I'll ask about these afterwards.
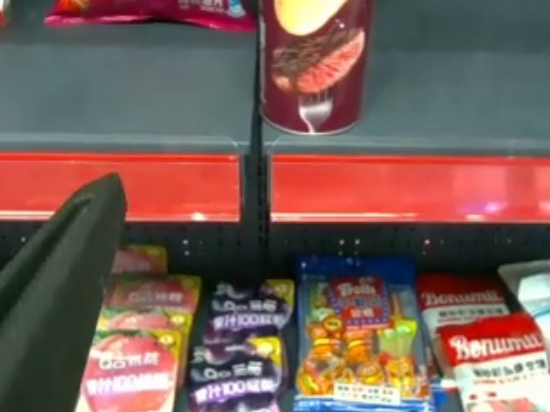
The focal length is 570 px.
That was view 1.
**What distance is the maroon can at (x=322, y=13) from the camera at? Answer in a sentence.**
Looking through the camera, the maroon can at (x=322, y=13) is about 300 millimeters away.

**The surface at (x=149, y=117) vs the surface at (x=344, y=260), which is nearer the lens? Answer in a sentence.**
Of the surface at (x=149, y=117) and the surface at (x=344, y=260), the camera is closer to the surface at (x=149, y=117).

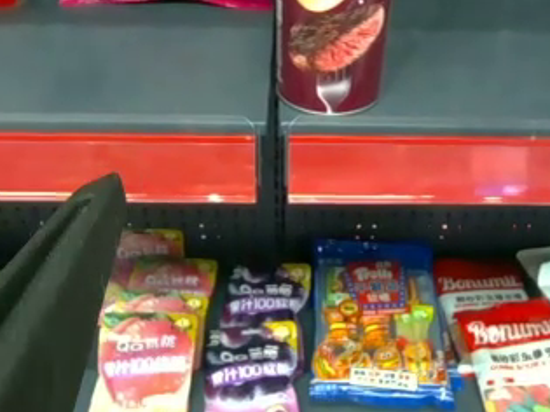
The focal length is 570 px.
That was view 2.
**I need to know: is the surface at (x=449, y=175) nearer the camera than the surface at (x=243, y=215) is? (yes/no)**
Yes

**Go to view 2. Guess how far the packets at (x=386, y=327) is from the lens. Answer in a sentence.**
In camera coordinates, the packets at (x=386, y=327) have a depth of 669 millimeters.

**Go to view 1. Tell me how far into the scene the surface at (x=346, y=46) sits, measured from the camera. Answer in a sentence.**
In camera coordinates, the surface at (x=346, y=46) has a depth of 313 millimeters.

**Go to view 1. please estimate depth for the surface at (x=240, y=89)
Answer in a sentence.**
Relative to the camera, the surface at (x=240, y=89) sits at a depth of 388 millimeters.

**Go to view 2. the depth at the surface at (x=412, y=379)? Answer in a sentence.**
The surface at (x=412, y=379) appears at a camera distance of 617 millimeters.

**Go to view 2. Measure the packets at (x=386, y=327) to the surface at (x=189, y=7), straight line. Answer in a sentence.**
distance from the packets at (x=386, y=327) to the surface at (x=189, y=7) is roughly 420 millimeters

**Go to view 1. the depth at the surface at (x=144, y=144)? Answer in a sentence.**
In camera coordinates, the surface at (x=144, y=144) has a depth of 333 millimeters.

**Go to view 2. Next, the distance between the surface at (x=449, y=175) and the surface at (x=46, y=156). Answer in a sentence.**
The surface at (x=449, y=175) and the surface at (x=46, y=156) are 233 millimeters apart.

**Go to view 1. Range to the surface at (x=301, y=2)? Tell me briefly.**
The surface at (x=301, y=2) sits 301 millimeters from the camera.

